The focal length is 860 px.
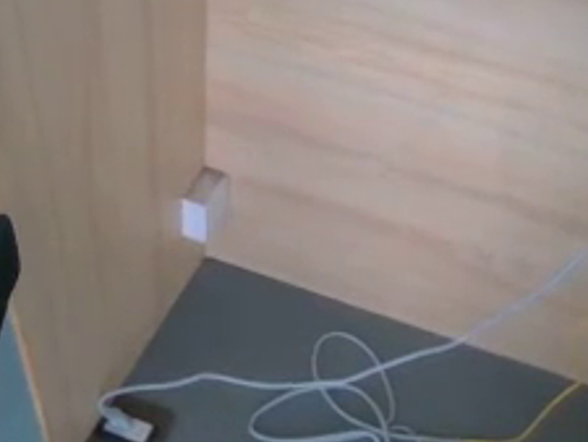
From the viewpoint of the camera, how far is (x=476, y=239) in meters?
1.258

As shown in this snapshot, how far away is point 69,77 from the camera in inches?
34.16

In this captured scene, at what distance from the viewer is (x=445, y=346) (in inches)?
55.25

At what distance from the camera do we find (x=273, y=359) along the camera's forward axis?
1.368 m

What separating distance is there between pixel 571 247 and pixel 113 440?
71.4cm

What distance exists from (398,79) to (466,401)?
52.6 centimetres

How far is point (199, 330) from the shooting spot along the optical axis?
54.73 inches

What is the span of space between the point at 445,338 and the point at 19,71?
870mm

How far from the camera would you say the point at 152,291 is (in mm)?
1286

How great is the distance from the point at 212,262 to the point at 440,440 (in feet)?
1.585

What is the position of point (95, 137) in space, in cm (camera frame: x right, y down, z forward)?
(-21.9, -9.1, 95.7)

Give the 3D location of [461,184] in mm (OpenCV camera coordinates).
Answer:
(231, -50, 1203)

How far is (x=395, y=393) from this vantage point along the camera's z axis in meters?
1.341

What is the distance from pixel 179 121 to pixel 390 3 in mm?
322

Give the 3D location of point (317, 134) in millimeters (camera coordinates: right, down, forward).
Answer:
(33, -120, 1224)

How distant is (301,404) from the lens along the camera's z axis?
1317 millimetres

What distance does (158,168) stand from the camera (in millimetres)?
1157

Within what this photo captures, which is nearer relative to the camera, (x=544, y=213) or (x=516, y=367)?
(x=544, y=213)

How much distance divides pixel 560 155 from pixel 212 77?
0.479 meters
